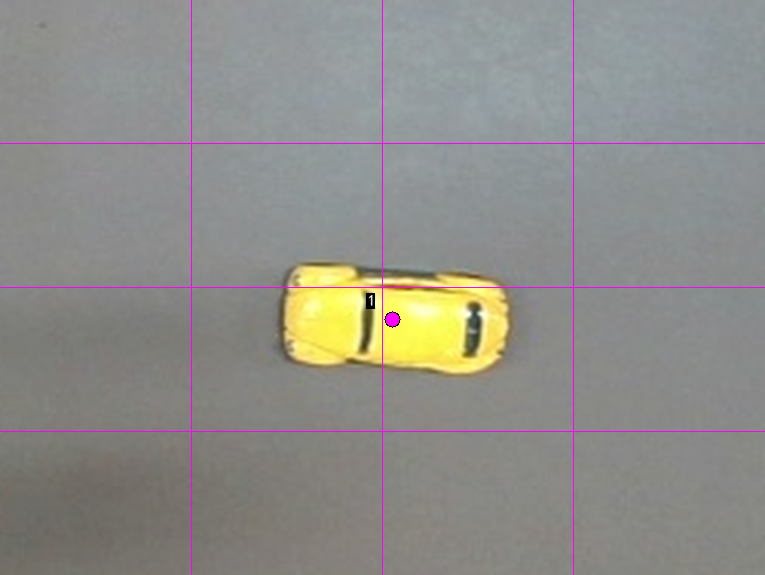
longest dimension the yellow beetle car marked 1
10.7 cm.
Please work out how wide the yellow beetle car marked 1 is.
4.3 cm.
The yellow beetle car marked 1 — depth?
54.3 cm.
